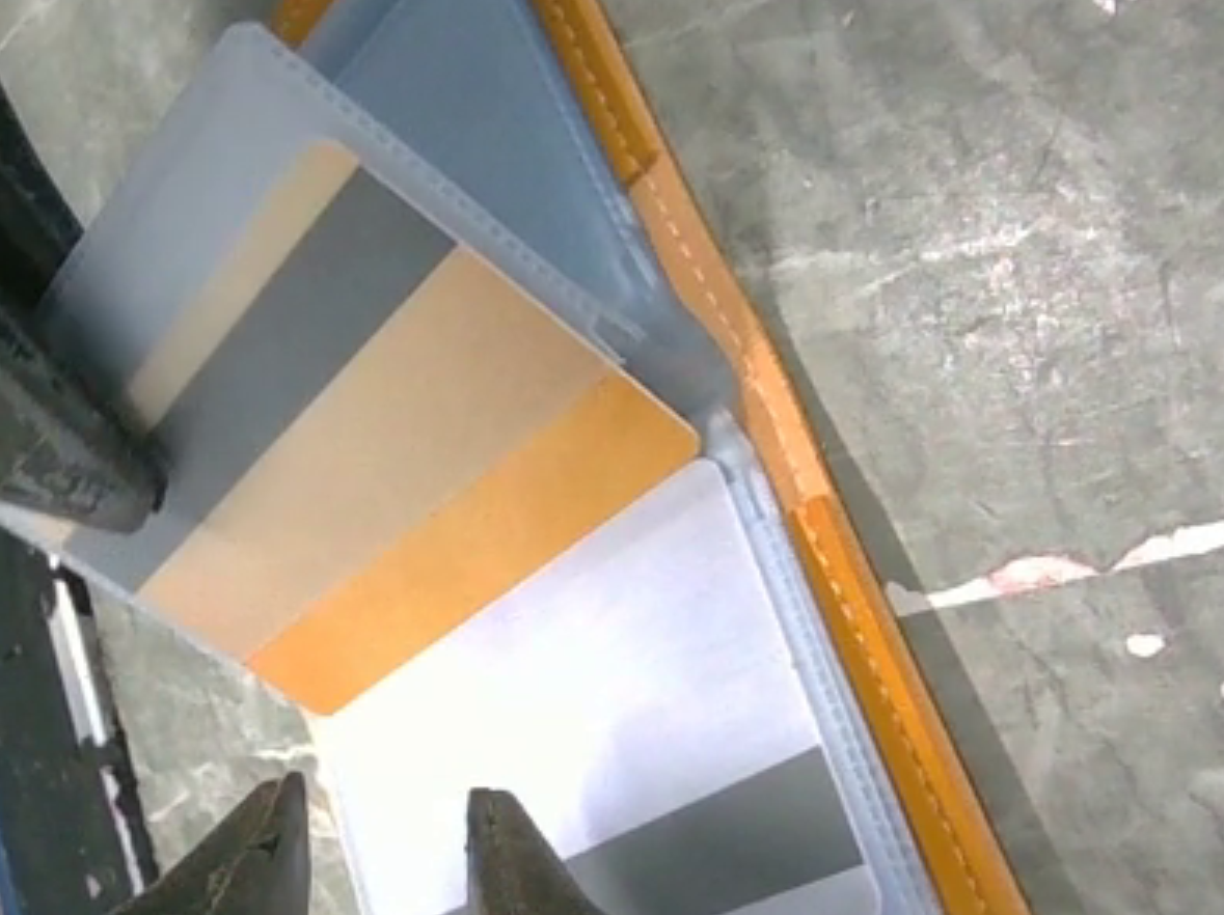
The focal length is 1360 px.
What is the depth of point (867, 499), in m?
0.146
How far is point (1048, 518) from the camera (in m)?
0.132
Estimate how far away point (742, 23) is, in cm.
14.6
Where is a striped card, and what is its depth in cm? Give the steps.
Position in the image: (403, 434)
Edges: (168, 324), (505, 590)
Apparent span = √((505 - 168)² + (590 - 324)²) = 429 px
Actual span ≈ 5.4 cm
Distance from the camera = focal length × actual span / apparent span = 1360 × 5.4 / 429 = 17.1 cm
